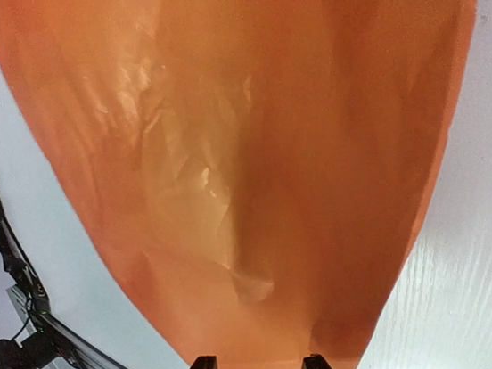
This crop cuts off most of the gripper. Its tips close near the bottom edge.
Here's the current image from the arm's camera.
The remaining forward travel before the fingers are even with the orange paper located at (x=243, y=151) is 0.073 metres.
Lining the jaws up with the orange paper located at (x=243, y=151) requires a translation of 0.009 metres left and 0.053 metres up.
